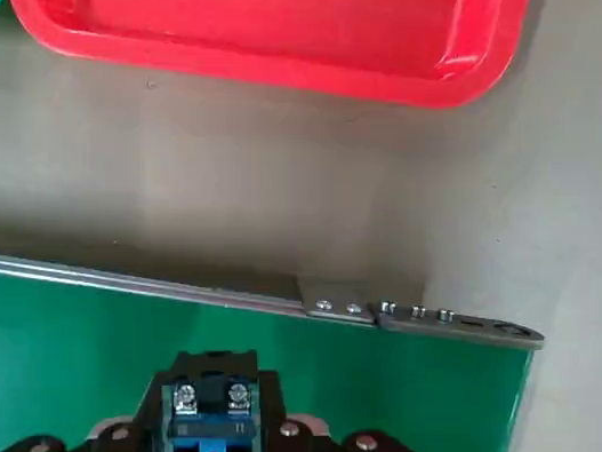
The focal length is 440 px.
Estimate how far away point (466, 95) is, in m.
0.224
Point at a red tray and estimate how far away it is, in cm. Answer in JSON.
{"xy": [406, 31], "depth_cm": 24.7}
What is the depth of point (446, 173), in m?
0.262
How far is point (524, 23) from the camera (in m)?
0.247
